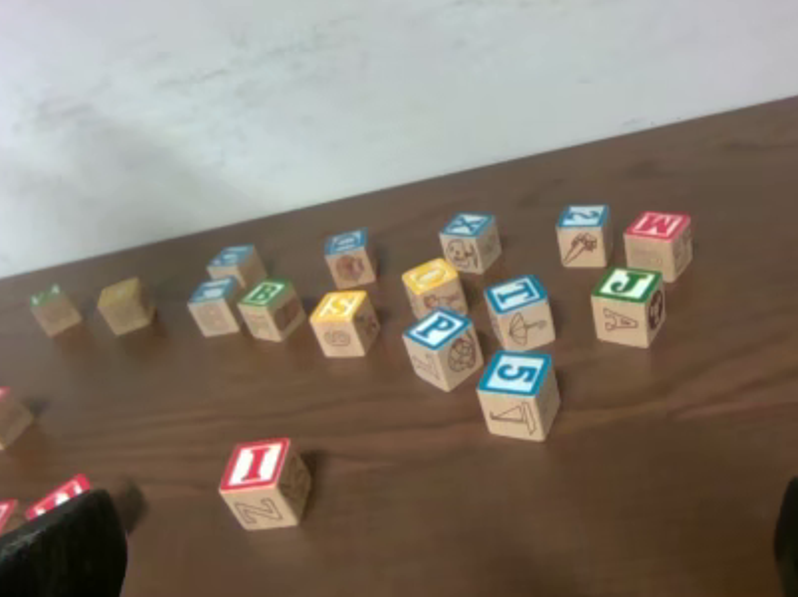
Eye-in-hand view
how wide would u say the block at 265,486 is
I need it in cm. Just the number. 4.2
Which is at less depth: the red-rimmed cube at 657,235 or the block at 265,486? block
